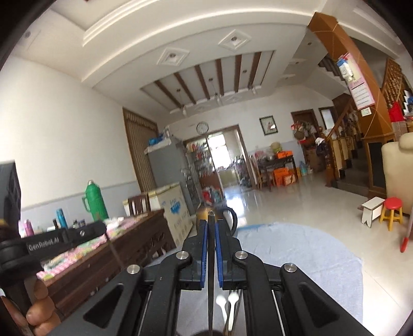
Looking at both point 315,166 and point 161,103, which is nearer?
point 161,103

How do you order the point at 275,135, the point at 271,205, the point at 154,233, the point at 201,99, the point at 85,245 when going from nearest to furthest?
the point at 85,245 → the point at 154,233 → the point at 271,205 → the point at 201,99 → the point at 275,135

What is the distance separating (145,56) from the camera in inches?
60.12

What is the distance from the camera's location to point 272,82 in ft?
11.19

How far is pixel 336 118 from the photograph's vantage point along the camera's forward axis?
13.427 ft

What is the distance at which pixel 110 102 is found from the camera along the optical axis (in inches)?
83.08

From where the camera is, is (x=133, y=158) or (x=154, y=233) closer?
(x=154, y=233)

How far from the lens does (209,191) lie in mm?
4545

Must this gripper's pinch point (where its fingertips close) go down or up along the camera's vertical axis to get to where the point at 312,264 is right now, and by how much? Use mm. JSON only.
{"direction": "down", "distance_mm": 232}

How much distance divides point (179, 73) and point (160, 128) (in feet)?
6.75

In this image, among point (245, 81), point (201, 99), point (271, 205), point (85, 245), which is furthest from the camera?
point (201, 99)

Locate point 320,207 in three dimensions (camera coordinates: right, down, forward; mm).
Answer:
(1664, 383, 1945)

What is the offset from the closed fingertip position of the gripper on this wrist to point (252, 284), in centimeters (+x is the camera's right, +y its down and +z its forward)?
(1.8, 0.9, -7.0)

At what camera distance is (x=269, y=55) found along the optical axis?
86.64 inches

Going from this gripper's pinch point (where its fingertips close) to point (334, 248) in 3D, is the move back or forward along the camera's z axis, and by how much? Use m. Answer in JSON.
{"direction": "forward", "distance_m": 0.264}

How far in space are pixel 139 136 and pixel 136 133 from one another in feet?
0.36

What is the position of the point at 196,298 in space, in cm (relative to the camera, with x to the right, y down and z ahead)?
(-4.2, 37.4, 41.4)

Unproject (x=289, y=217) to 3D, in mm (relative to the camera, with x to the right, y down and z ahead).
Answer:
(1173, 511, 2066)

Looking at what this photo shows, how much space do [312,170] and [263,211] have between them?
2747mm

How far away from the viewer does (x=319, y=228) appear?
4.803 ft

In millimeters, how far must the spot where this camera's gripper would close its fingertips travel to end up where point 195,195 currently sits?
3467

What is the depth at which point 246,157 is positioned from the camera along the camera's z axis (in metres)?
4.70

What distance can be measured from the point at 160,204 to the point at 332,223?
83.14 inches

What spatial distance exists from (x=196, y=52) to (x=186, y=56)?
0.491 ft

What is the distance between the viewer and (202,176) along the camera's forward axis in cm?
483.6

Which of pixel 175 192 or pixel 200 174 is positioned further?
pixel 200 174

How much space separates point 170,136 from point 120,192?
158.9cm
